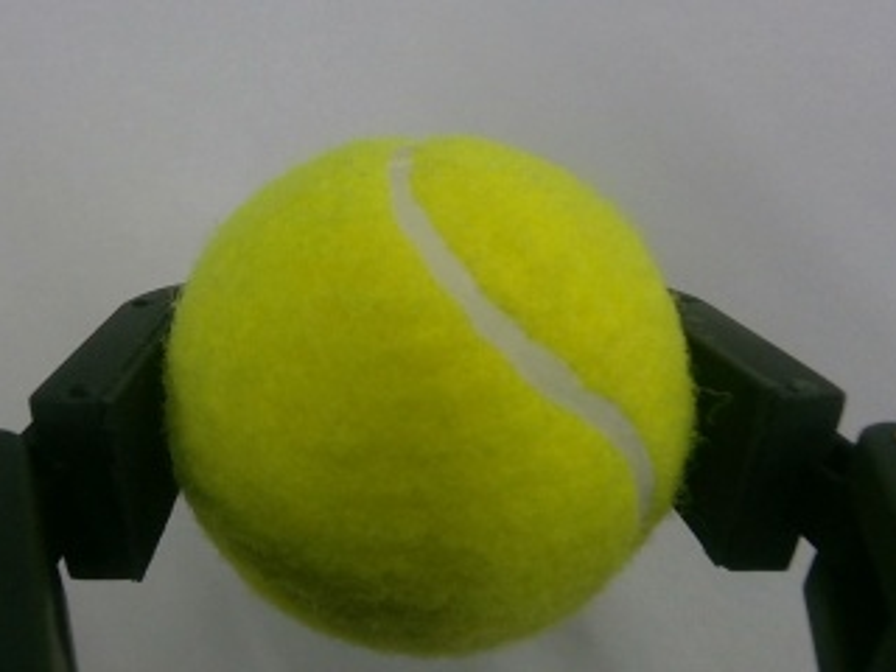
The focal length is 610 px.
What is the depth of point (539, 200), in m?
0.066
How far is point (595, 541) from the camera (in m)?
0.066
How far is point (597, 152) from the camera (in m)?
0.177
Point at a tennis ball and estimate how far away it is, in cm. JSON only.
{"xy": [432, 390], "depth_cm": 6.1}
